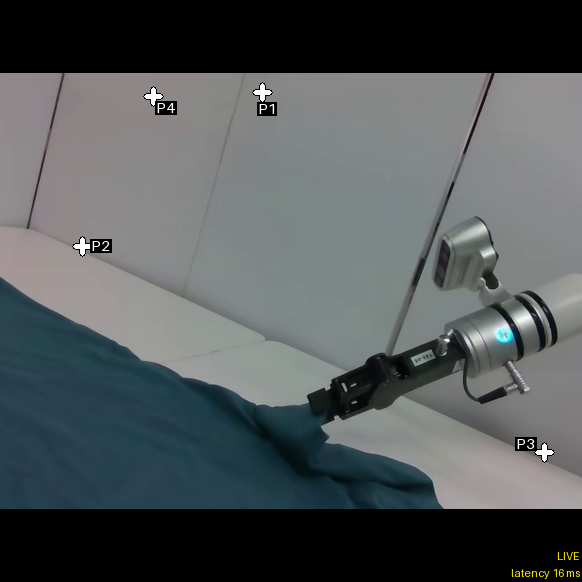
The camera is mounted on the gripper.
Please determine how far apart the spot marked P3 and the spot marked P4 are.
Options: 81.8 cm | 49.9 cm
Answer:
81.8 cm
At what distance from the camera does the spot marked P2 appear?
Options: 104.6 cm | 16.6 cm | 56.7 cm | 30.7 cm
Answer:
104.6 cm
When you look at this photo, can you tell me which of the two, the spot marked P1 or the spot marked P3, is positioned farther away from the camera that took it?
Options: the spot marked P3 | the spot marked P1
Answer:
the spot marked P1
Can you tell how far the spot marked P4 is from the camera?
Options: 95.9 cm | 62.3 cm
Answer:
95.9 cm
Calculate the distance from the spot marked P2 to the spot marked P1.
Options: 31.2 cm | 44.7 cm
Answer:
44.7 cm
